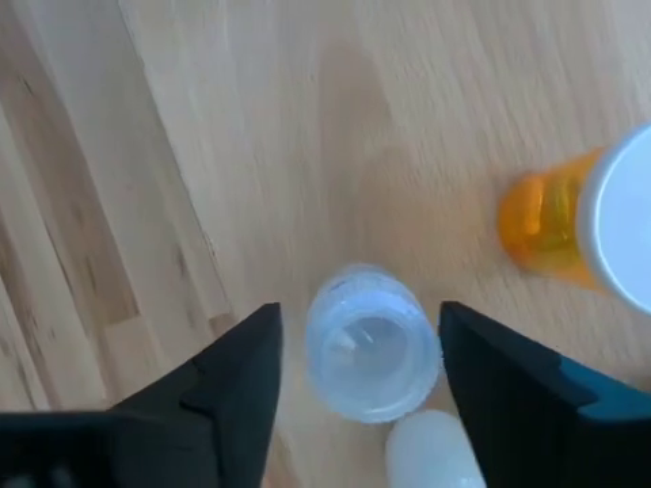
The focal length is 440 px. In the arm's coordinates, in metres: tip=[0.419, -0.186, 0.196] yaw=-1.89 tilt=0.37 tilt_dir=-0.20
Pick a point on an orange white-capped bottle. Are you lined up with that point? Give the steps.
Orange white-capped bottle: pixel (643, 222)
Where the gripper would land: (367, 319)
Gap right in the image ≈ 0.060 m
Gap up in the image ≈ 0.024 m
Image right, in the arm's axes = (cos(yaw), sin(yaw)) = (cos(-1.89), sin(-1.89)) = (-0.314, -0.949)
Image up, in the arm's axes = (-sin(yaw), cos(yaw)) = (0.949, -0.314)
Move = gap right · image right + gap up · image up = 0.060 · (-0.314, -0.949) + 0.024 · (0.949, -0.314) = (0.004, -0.064) m
New position = tip + move = (0.419, -0.186) + (0.004, -0.064) = (0.423, -0.250) m
Distance to move = √(0.004² + (-0.064)²) = 0.064 m
Lined up (within 0.02 m)? 0.064 ≥ 0.02, so no
